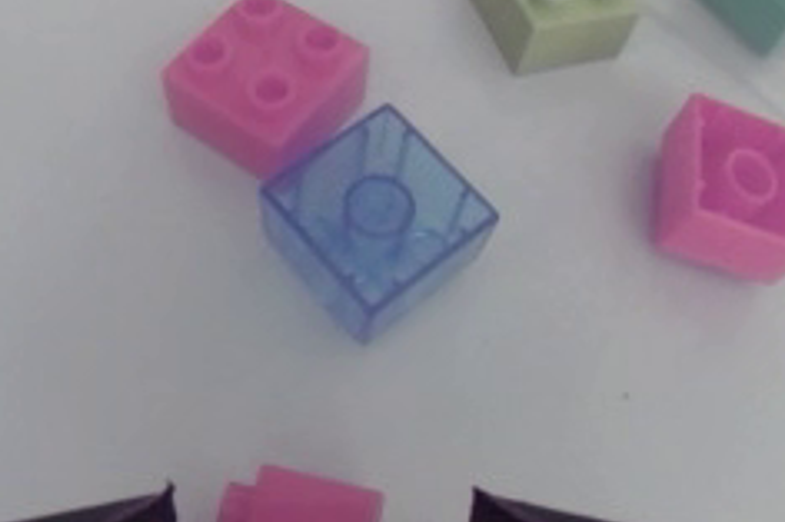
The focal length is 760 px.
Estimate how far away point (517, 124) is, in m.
0.169
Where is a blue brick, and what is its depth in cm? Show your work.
Position in the image: (374, 217)
Opposite edges: (319, 151), (434, 289)
Apparent span = sqrt((434 - 319)^2 + (289 - 151)^2) = 180 px
Actual span: about 3.3 cm
Distance from the camera = focal length * actual span / apparent span = 760 * 3.3 / 180 = 13.9 cm
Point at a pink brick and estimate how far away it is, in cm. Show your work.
Position in the image: (264, 84)
Opposite edges: (219, 151), (308, 18)
Apparent span = sqrt((308 - 219)^2 + (151 - 18)^2) = 160 px
Actual span: about 3.3 cm
Distance from the camera = focal length * actual span / apparent span = 760 * 3.3 / 160 = 15.7 cm
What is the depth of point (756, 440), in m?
0.145
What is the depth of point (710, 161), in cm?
14.8
